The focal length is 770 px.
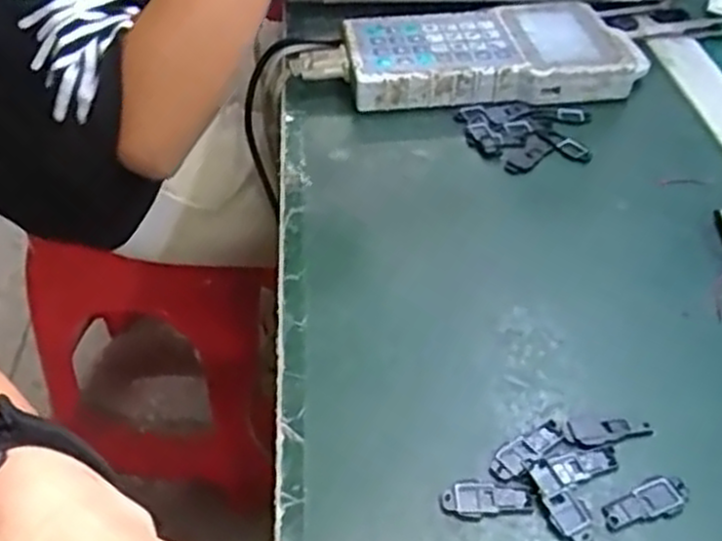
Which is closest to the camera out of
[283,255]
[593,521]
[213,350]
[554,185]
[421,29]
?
[593,521]

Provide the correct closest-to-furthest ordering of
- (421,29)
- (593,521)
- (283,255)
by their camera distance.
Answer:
(593,521) → (283,255) → (421,29)

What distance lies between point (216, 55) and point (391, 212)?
0.165 meters

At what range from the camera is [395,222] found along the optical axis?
481 millimetres

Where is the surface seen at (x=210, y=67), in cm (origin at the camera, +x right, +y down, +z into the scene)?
(-10.3, -13.9, 52.2)

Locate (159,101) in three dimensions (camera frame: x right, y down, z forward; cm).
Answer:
(-14.1, -11.8, 53.6)

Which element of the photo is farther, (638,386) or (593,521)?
(638,386)

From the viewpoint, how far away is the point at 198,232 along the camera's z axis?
0.790m

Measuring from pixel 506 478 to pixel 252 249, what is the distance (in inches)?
20.06

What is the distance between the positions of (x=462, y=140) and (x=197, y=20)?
7.87 inches

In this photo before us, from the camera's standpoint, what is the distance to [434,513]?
333 mm

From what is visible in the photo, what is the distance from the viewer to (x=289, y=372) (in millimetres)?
384

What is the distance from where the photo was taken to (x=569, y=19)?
58.1cm

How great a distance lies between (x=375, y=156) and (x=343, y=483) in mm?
250

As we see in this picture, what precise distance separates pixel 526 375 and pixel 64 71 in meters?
0.355

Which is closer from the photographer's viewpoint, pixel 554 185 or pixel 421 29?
pixel 554 185

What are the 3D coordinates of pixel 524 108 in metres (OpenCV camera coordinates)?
(0.114, -0.113, 0.537)

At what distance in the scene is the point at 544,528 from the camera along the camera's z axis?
32.7cm

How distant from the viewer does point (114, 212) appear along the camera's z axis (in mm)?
723

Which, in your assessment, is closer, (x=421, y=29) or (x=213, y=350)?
(x=421, y=29)

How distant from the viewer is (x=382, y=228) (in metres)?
0.479

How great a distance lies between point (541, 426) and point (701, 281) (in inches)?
5.46

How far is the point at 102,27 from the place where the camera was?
20.26 inches
